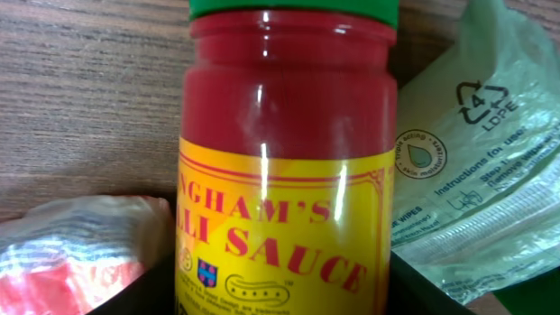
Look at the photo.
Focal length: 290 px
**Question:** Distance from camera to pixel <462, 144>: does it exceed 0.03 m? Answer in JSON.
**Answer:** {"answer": true}

